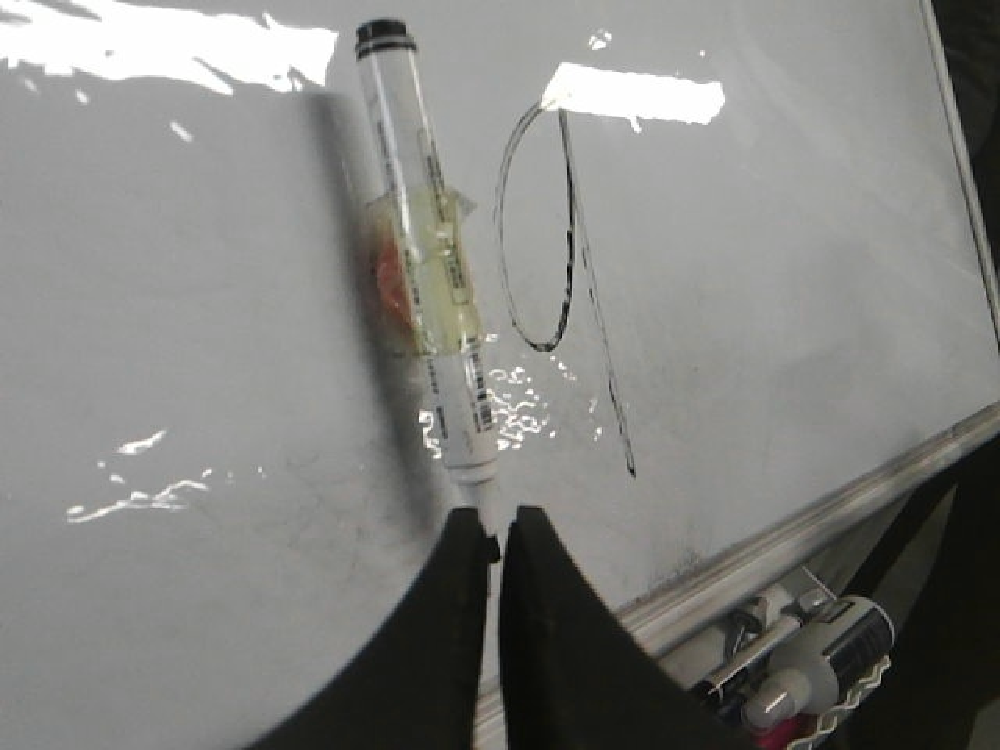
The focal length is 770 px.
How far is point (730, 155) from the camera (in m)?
0.345
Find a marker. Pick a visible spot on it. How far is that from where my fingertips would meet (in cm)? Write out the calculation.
Where the fingertips would meet: at (498, 562), depth ≈ 11.6 cm
Marker: at (422, 210), depth ≈ 18.8 cm
Forward = object depth − fingertip depth = 18.8 − 11.6 = 7.2 cm
Right of the fingertips ≈ -1.9 cm
Down from the fingertips ≈ -6.6 cm
Straight-line distance = √(forward² + right² + down²) = √(7.2² + (-1.9)² + (-6.6)²) = 10.0 cm
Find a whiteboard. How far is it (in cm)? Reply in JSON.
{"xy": [227, 496], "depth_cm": 17.1}
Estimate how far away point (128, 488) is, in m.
0.159
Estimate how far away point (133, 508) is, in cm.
15.9
